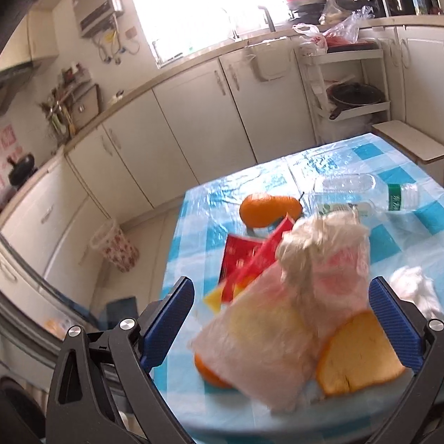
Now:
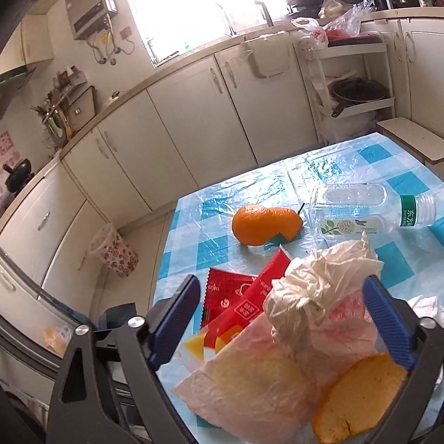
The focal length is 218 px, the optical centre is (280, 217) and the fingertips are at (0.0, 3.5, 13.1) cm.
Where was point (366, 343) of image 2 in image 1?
[359, 299]
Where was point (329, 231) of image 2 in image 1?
[326, 213]
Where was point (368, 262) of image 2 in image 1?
[356, 226]
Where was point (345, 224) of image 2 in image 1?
[339, 207]
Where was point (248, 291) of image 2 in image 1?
[261, 248]
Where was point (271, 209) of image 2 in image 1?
[275, 197]
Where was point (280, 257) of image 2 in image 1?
[286, 223]
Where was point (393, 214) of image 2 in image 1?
[382, 202]
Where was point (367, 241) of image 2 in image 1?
[357, 215]
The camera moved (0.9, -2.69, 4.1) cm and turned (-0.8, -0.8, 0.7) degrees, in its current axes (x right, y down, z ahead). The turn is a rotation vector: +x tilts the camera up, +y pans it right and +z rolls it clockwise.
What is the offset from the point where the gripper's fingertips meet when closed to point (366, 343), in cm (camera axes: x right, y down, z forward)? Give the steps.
In image 1: (359, 299)
Lens distortion: too large to triangulate
Estimated depth ≈ 13.8 cm
Right of the camera ≈ 6.7 cm
Down from the camera ≈ 9.7 cm
Offset = (right, down, depth) - fingertips = (6.7, 9.7, 13.8) - (0.0, 3.5, 13.1) = (6.7, 6.2, 0.7) cm
Between the fingers? no
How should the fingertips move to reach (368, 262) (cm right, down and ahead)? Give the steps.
In image 1: (356, 226)
Lens distortion: too large to triangulate
Estimated depth ≈ 14.2 cm
Right of the camera ≈ 6.2 cm
Down from the camera ≈ 3.2 cm
Offset = (right, down, depth) - fingertips = (6.2, 3.2, 14.2) - (0.0, 3.5, 13.1) = (6.2, -0.3, 1.1) cm
Between the fingers? no
